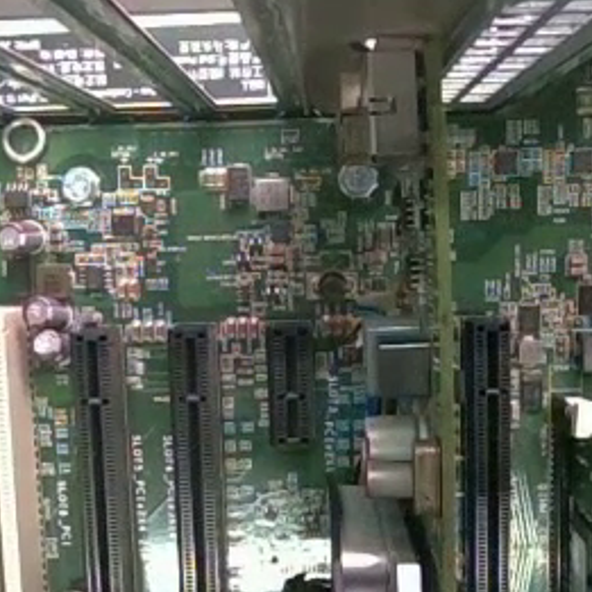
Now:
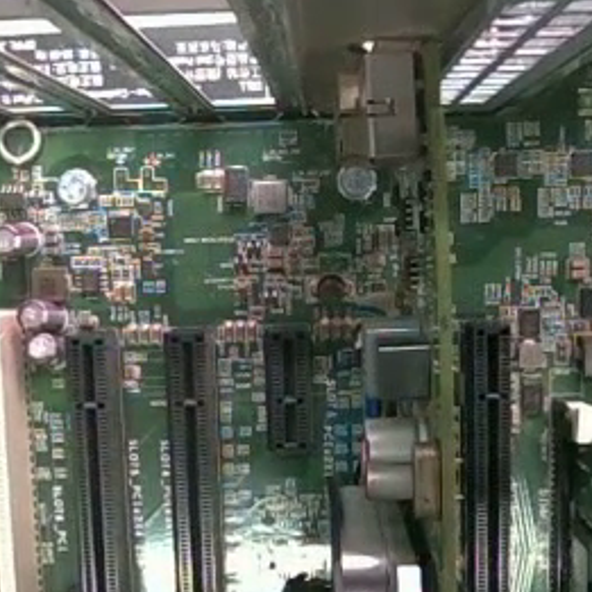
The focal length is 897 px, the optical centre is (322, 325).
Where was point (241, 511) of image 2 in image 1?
[244, 506]
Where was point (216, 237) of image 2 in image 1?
[219, 234]
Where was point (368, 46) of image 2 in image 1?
[370, 44]
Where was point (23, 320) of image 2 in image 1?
[28, 317]
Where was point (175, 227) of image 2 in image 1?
[178, 225]
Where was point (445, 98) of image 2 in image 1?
[446, 97]
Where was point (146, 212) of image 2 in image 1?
[149, 209]
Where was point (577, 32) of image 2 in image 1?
[575, 31]
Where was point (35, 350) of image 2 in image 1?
[39, 347]
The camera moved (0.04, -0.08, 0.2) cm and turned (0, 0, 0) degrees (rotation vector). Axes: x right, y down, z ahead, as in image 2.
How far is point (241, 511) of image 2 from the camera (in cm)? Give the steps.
Match in image 1: (244, 506)
Lens distortion: small
Corrected for the turn = (244, 506) rotated by (0, 0, 0) degrees = (244, 506)
Disparity in y = 506 − 511 = -5 px, too small to triangulate
Depth by eye ≈ 19.2 cm
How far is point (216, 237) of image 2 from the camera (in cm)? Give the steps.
Match in image 1: (219, 234)
Lens distortion: small
Corrected for the turn = (219, 234) rotated by (0, 0, 0) degrees = (219, 234)
Disparity in x = 219 − 216 = 3 px, too small to triangulate
Depth by eye ≈ 18.6 cm
